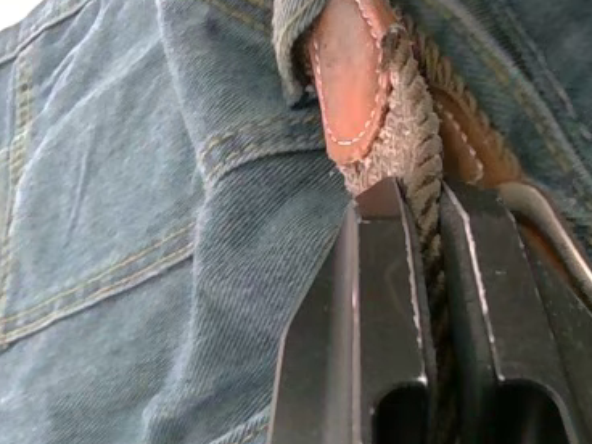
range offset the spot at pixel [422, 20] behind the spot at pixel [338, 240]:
4.1 cm
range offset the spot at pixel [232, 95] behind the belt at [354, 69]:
5.1 cm
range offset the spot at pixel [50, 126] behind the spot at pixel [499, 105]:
17.7 cm
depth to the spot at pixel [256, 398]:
15.0 cm
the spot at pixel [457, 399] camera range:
6.8 cm
